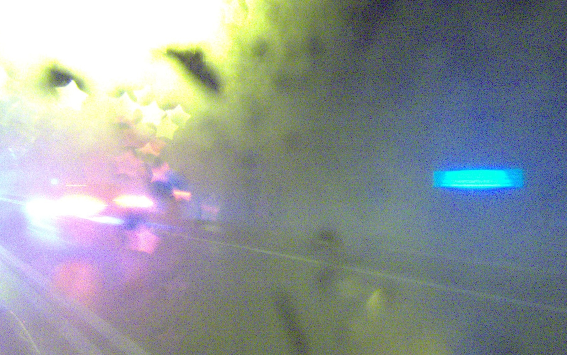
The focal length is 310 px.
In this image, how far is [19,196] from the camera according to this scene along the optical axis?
27558 mm

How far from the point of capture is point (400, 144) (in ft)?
20.8

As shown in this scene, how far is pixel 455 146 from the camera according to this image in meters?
5.74

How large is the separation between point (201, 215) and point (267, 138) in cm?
396

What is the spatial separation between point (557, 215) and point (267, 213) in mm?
5771

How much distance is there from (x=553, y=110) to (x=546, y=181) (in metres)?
1.04

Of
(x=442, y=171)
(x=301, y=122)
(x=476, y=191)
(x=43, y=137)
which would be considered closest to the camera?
(x=476, y=191)

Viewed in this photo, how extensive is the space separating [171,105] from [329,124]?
6.36 metres

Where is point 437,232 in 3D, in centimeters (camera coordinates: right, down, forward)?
(278, 96, 578)

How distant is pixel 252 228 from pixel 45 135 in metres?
19.3

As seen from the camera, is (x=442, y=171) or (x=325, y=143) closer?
(x=442, y=171)

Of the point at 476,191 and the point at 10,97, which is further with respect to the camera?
the point at 10,97

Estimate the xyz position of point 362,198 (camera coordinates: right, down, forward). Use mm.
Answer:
(1699, 443, 6816)

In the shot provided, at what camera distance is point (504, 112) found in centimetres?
525

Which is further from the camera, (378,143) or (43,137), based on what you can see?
(43,137)

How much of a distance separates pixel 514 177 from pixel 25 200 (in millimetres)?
32722

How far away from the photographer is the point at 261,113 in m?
8.59

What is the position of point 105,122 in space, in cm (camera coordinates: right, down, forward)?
(-855, -256, 1471)

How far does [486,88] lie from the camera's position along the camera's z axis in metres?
5.39

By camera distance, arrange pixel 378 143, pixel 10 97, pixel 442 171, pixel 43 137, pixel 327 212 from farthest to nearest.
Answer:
1. pixel 43 137
2. pixel 10 97
3. pixel 327 212
4. pixel 378 143
5. pixel 442 171

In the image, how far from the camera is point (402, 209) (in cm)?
621

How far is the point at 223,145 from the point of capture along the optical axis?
32.2 feet

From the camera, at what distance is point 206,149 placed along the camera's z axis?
10319 millimetres
